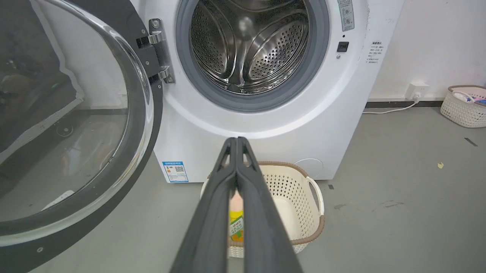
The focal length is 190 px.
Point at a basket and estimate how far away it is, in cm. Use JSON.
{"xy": [287, 179], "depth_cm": 59.0}
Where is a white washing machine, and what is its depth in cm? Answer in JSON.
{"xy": [137, 77], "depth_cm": 26.9}
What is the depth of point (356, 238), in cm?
53.0
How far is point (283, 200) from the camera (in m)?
0.623
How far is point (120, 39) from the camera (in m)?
0.229
